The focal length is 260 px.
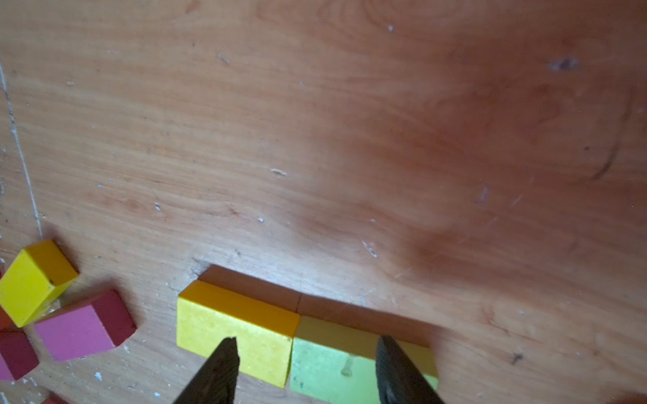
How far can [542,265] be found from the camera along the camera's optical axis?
102 millimetres

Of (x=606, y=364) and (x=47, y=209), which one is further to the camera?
(x=47, y=209)

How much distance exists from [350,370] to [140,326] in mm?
135

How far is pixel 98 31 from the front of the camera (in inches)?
4.61

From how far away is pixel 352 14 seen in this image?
96 mm

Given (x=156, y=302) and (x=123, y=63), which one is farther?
(x=156, y=302)

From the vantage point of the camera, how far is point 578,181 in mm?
94

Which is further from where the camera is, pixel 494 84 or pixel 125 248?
pixel 125 248

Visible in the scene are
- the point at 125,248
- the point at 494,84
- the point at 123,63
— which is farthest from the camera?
the point at 125,248

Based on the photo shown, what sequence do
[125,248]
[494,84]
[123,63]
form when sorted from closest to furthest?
1. [494,84]
2. [123,63]
3. [125,248]

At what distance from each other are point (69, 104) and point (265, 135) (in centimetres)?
11.2

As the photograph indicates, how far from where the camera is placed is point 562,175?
0.309 ft

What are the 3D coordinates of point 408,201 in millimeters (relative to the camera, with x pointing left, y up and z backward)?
(-34, 0, -106)

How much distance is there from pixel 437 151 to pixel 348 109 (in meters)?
0.037

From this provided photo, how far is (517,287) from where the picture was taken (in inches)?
4.14

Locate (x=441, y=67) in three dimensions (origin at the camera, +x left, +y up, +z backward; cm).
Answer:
(-4.1, 4.4, -9.4)

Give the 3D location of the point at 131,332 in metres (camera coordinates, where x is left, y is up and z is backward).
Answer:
(0.120, -0.076, -0.155)

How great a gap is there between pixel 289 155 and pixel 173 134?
5.9 centimetres

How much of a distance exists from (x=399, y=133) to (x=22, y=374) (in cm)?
30.7

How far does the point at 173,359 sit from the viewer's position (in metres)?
0.158

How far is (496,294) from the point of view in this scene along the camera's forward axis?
0.108 metres

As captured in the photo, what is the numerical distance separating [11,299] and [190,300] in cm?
14.2

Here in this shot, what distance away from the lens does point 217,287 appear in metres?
0.132
